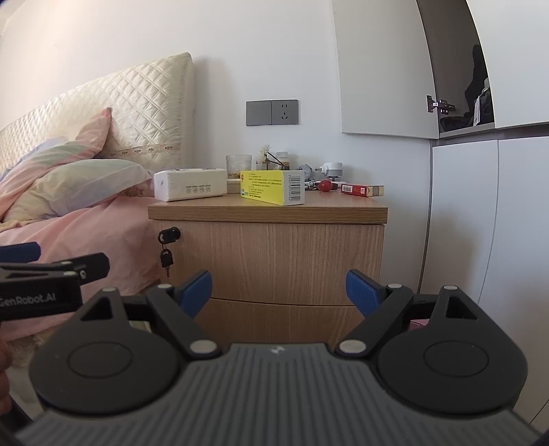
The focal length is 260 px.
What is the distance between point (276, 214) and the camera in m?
0.37

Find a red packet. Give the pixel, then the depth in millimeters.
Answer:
(360, 189), 487 millimeters

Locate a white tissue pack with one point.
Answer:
(190, 184)

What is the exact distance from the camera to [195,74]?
78.0 centimetres

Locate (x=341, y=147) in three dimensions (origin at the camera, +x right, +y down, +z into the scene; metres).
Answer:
(0.199, -0.207, 0.783)

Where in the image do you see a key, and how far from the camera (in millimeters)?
(166,257), 397 millimeters

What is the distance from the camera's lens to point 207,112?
802mm

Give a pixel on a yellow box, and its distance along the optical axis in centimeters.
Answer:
[270, 187], 39.6 centimeters

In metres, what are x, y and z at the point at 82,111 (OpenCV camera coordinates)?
(-0.762, -0.392, 0.713)

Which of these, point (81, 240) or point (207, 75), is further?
point (207, 75)

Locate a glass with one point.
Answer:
(238, 164)

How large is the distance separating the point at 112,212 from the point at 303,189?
1.294ft

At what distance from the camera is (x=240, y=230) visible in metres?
0.39

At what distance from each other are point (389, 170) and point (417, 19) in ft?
1.99

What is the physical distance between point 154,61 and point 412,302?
949 millimetres

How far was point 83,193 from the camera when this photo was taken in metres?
0.42

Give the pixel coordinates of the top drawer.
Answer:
(292, 260)

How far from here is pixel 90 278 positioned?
0.415 ft

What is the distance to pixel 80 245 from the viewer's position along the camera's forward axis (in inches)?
12.58

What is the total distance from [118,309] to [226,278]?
35.8 centimetres

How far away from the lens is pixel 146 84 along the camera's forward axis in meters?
0.68

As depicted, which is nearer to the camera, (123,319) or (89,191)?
(123,319)

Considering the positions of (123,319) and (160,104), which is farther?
(160,104)
